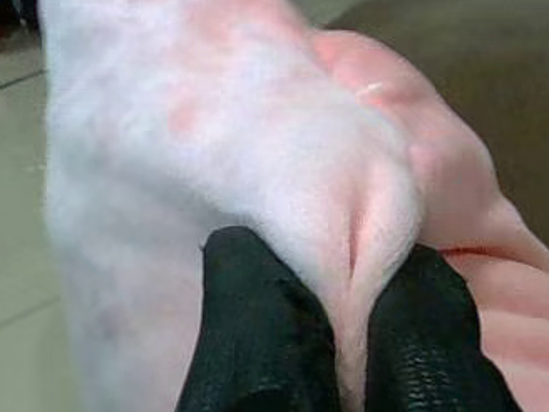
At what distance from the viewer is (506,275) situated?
0.137 metres

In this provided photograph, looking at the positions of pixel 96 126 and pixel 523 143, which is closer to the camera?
pixel 96 126

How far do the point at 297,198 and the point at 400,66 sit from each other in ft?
0.242

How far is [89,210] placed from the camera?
146 millimetres

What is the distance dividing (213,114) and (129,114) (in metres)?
0.027

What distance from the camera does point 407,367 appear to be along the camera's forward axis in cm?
6.5

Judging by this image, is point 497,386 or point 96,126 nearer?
point 497,386

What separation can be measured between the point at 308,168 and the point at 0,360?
0.893 m

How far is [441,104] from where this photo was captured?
14.5 centimetres

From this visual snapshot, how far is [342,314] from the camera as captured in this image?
2.85 inches

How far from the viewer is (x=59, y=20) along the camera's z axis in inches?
7.24

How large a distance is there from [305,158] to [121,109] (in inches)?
2.62

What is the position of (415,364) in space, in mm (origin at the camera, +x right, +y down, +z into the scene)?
(14, 15, 65)

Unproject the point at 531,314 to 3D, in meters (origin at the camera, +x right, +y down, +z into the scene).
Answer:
(0.050, 0.021, 0.132)

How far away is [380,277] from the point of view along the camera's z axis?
76 mm

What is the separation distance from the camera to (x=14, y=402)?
825mm

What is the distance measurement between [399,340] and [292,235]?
0.059 feet

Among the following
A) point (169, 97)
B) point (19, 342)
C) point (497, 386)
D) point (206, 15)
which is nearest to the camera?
point (497, 386)

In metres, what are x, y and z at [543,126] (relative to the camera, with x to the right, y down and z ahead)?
(0.133, -0.039, 0.334)

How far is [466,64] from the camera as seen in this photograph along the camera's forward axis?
397 mm

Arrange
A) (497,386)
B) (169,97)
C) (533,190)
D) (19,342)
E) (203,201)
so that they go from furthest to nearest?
1. (19,342)
2. (533,190)
3. (169,97)
4. (203,201)
5. (497,386)

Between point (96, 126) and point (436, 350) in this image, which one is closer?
point (436, 350)
